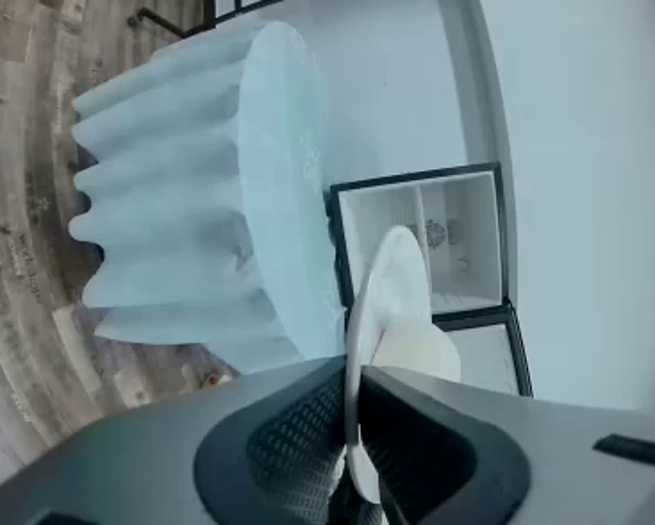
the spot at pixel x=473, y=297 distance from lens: 0.712 m.
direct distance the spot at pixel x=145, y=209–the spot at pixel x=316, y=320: 0.370 m.
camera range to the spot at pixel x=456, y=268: 0.850 m.
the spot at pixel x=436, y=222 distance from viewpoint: 0.827 m.
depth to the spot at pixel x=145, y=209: 0.369 m.
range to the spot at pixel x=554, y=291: 1.041 m.
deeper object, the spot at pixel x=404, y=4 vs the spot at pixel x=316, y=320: The spot at pixel x=404, y=4.
